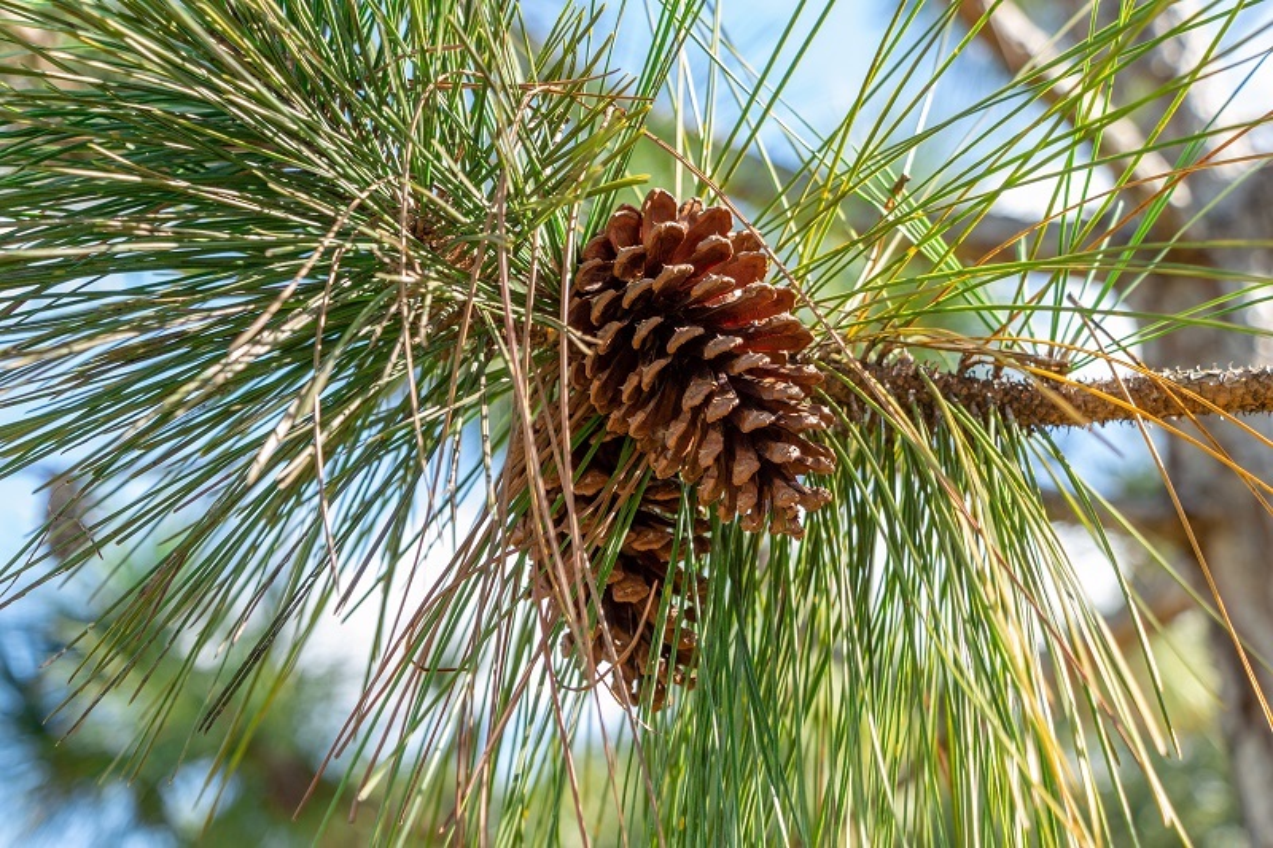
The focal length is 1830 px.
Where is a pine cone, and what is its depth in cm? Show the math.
Position in the image: (700, 358)
Edges: (621, 206), (796, 533)
Span in the image = sqrt((796 - 621)^2 + (533 - 206)^2) = 371 px
True span ≈ 10.0 cm
Depth = focal length * true span / span in the image = 1830 * 10.0 / 371 = 49.3 cm
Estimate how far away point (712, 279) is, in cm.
48.5
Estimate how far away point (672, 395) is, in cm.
49.3
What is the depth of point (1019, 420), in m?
0.545
